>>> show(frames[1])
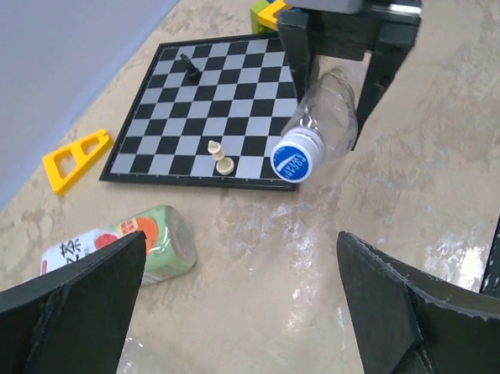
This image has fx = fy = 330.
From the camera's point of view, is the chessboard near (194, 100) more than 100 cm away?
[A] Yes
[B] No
B
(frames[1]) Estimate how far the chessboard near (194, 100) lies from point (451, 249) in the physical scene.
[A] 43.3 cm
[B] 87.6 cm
A
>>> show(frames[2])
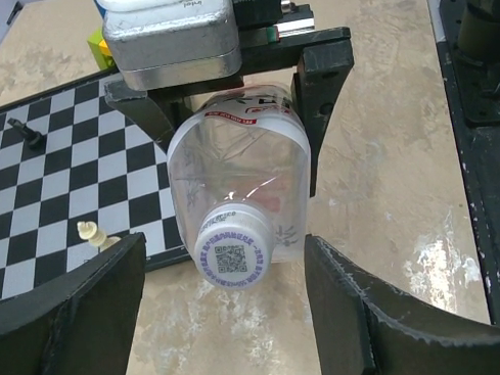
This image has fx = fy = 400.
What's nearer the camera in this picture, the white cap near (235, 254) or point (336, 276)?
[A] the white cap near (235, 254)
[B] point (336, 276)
B
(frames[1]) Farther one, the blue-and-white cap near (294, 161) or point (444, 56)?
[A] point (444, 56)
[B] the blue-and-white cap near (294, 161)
A
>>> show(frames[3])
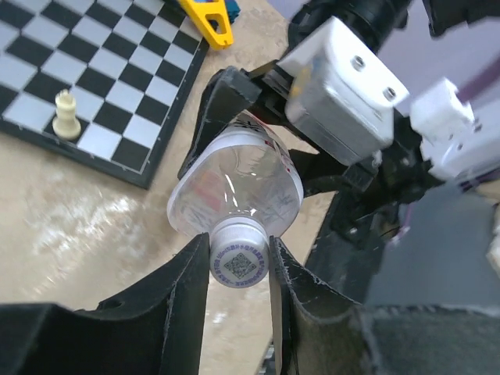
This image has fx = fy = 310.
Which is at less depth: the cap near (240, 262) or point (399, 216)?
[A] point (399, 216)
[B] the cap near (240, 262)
B
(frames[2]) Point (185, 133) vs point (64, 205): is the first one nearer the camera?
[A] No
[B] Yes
B
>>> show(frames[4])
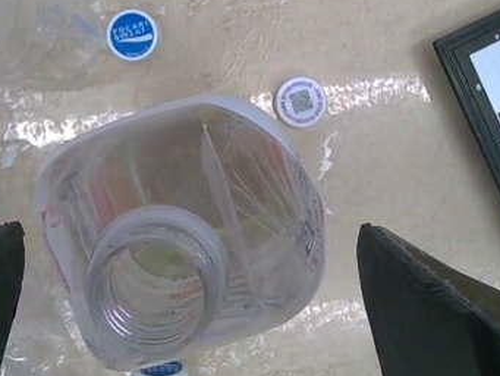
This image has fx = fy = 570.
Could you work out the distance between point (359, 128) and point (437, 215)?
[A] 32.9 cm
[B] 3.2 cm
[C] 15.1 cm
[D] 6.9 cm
D
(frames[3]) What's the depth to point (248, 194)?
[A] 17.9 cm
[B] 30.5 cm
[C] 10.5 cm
A
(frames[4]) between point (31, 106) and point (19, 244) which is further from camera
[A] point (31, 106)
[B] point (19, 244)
A
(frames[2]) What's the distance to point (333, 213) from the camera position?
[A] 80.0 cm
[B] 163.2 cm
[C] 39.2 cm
C
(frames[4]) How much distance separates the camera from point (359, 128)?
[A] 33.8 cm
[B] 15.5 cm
A
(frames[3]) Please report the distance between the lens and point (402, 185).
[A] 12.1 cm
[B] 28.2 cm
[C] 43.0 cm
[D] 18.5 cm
C
